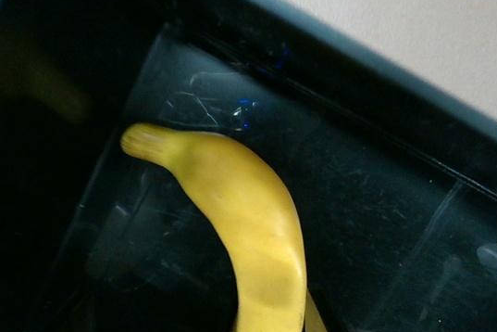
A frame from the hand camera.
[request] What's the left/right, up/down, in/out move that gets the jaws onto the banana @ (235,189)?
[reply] 1 cm to the right, then 5 cm up, then 1 cm back
